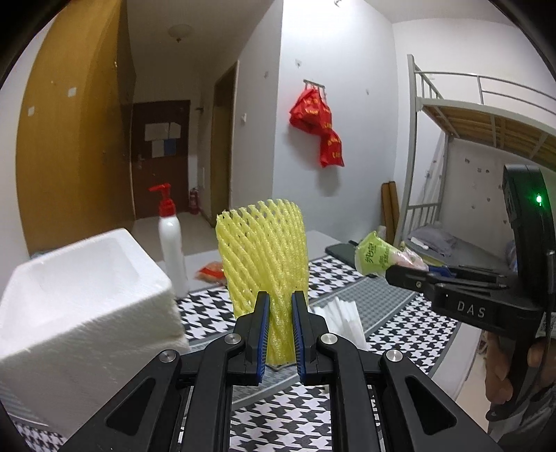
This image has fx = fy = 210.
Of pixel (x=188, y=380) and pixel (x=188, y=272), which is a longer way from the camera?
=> pixel (x=188, y=272)
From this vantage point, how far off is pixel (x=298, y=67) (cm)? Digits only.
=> 114.4
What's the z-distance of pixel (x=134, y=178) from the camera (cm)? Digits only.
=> 288.3
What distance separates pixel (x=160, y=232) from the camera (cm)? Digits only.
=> 30.9
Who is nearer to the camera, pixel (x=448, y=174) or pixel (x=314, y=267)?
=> pixel (x=314, y=267)
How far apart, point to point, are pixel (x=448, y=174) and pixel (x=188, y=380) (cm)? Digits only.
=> 242.0
